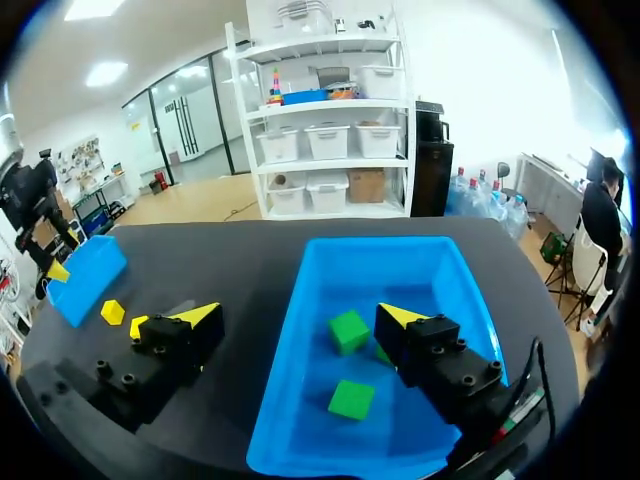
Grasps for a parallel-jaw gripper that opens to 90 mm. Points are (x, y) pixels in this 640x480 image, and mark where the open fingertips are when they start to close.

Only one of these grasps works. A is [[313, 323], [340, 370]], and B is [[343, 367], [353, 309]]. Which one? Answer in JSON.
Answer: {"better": "B", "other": "blocked"}

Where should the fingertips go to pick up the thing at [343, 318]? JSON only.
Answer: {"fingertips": [[339, 312], [367, 357]]}

